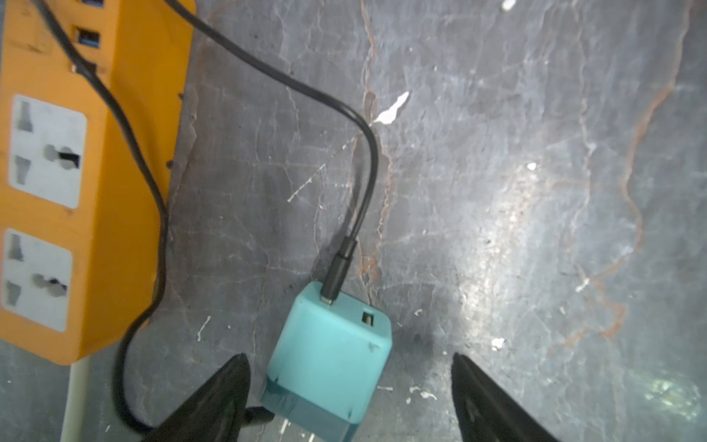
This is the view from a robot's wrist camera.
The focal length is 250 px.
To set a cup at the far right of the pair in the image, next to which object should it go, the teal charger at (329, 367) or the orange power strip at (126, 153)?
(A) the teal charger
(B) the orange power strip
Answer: A
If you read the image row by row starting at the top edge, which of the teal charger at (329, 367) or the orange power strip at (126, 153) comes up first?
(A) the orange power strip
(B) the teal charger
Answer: A
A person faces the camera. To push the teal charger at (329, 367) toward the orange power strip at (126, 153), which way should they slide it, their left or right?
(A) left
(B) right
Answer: B
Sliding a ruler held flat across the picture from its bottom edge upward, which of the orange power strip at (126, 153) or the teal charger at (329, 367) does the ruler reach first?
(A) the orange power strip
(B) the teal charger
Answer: B
